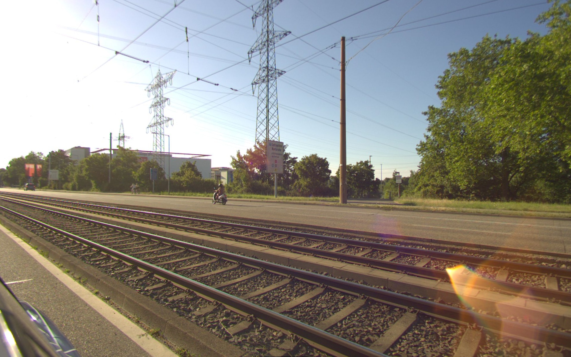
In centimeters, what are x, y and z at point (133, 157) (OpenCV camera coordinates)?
(-2985, -394, 5996)

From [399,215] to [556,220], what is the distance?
21.1 feet

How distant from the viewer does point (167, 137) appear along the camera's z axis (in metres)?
42.4

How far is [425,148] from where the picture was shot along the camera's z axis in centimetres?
3507

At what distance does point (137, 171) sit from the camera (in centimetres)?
6035

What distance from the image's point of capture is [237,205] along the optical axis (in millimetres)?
22178

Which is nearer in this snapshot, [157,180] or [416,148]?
[416,148]

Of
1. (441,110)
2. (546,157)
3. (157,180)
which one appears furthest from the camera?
(157,180)

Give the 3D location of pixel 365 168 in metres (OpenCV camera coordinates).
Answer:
(15.00, -1.51, 52.36)

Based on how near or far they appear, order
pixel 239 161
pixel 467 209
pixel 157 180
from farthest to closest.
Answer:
pixel 157 180, pixel 239 161, pixel 467 209

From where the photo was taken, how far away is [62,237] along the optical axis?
888cm

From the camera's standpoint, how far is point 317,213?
1542 centimetres

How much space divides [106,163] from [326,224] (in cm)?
6421

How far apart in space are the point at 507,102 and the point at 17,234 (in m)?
24.0

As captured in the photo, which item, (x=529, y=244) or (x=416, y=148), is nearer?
(x=529, y=244)

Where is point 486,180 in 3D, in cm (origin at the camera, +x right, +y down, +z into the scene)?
(2133, 31, 3087)

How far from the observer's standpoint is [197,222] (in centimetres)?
1232

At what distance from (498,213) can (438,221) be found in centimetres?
519

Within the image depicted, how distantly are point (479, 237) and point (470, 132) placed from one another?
2432cm

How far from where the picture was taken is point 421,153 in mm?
35795

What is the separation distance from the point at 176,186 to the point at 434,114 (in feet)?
121

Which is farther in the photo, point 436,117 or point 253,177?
point 253,177

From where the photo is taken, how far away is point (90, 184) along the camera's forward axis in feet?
235
